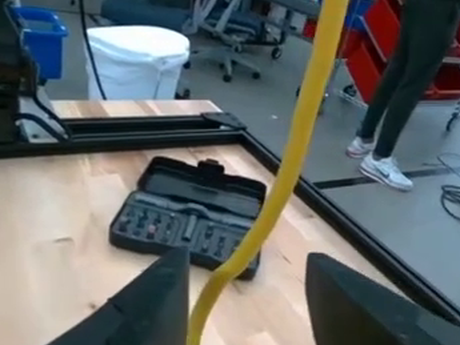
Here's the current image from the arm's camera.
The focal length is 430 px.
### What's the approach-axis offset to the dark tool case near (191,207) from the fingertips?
35.3cm

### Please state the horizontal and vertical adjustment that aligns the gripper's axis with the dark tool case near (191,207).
Left by 3.3cm; down by 12.9cm

